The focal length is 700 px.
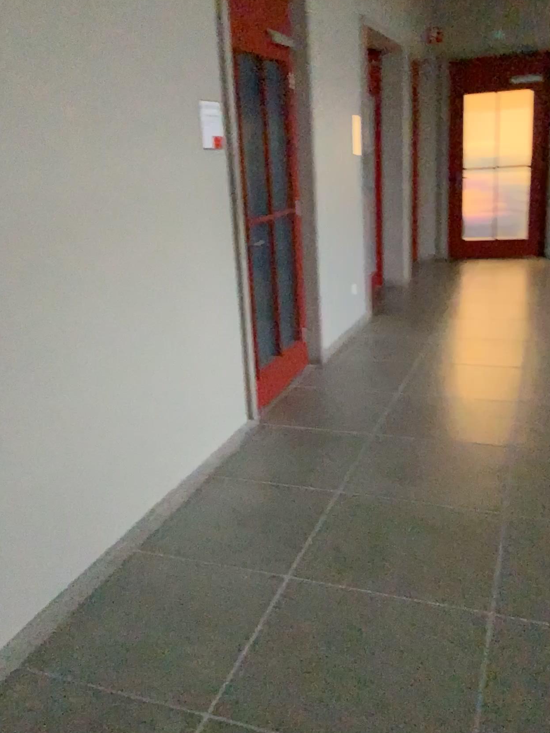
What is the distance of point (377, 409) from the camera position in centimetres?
410

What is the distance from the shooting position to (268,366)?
14.3ft

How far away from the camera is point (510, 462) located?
132 inches

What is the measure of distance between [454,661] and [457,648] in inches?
2.4

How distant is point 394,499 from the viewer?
3049 mm

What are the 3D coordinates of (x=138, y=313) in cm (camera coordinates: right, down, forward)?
(-54, -21, 280)

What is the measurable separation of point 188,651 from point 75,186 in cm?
155

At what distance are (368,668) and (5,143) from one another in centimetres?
186

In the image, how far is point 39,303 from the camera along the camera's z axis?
2229 millimetres

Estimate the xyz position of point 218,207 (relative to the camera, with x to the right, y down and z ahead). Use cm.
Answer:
(-28, -78, 344)

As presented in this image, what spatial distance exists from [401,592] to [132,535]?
108cm

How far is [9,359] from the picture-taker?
2.11m

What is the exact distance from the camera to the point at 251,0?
3853mm

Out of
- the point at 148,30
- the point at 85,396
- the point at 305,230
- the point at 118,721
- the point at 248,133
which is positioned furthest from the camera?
the point at 305,230

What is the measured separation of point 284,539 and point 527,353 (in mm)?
2909

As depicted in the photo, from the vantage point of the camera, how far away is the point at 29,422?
2217 mm

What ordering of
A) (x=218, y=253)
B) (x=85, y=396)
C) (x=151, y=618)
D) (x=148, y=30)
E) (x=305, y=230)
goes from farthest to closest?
(x=305, y=230)
(x=218, y=253)
(x=148, y=30)
(x=85, y=396)
(x=151, y=618)

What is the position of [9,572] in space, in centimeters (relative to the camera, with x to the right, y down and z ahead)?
(-82, 63, 216)

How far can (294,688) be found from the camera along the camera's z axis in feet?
6.59

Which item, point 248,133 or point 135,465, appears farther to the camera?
point 248,133

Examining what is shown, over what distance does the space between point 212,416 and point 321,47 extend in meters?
2.86

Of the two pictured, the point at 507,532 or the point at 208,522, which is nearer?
the point at 507,532

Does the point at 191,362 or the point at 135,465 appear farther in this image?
the point at 191,362
